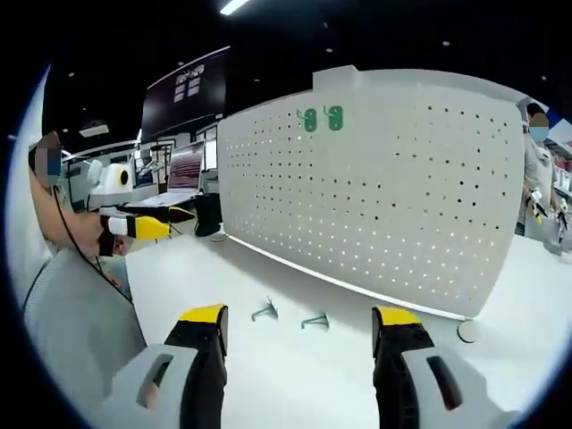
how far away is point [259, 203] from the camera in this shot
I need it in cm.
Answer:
45.3 cm
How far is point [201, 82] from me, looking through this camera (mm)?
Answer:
558 mm
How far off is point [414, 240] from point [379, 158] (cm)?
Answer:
13.8 cm
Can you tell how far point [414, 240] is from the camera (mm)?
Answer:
253 mm
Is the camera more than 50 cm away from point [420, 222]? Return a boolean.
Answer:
False
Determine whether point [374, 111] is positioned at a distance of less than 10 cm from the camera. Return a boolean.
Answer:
False
